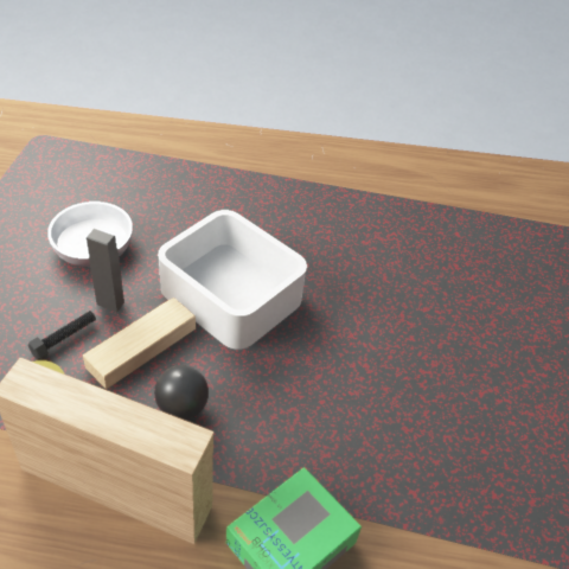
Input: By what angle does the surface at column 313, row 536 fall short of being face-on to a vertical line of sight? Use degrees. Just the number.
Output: 0
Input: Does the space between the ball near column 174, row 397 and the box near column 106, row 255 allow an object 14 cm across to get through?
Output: No.
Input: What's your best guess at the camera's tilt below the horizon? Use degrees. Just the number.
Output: 47
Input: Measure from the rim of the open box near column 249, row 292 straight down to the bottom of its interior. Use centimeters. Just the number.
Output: 4
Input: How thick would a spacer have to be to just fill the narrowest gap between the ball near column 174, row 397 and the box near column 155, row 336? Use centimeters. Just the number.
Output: 3
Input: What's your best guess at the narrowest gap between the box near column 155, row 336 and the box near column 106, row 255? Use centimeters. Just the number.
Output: 3
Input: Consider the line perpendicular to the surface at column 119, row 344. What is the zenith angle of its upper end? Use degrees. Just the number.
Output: 0
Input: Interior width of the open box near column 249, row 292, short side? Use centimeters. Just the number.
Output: 8
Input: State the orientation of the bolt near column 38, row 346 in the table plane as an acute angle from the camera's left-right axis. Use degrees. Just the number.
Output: 46
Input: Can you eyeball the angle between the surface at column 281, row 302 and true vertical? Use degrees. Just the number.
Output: 0
